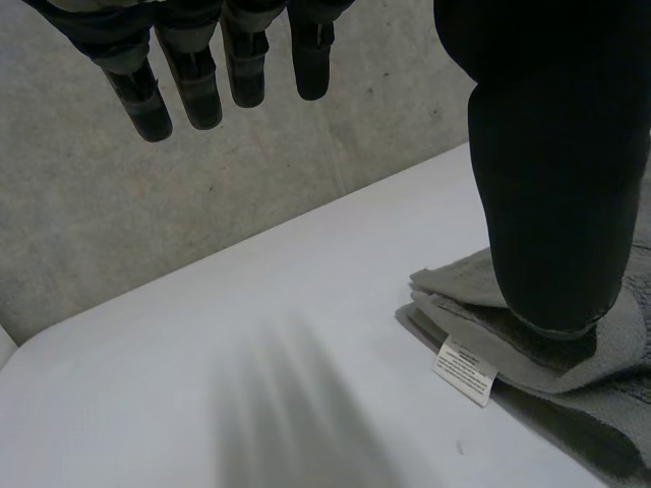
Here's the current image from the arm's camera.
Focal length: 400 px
Edge to edge, how wide is the white printed care label?
Answer: 0.9 inches
Give the depth of the white printed care label relative to the camera.
Answer: 10.3 inches
